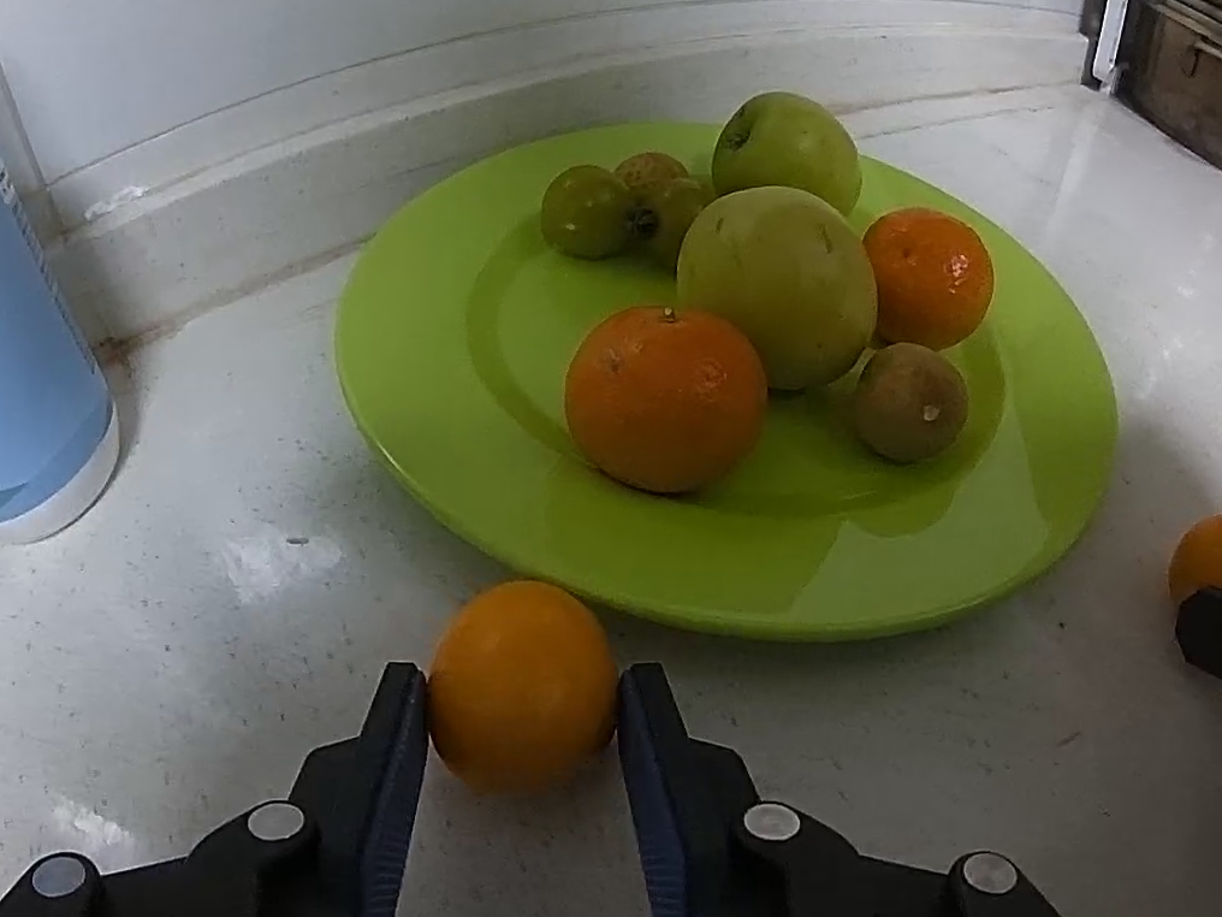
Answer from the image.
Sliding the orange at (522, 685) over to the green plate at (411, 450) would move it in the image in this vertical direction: up.
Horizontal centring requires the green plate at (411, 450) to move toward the right.
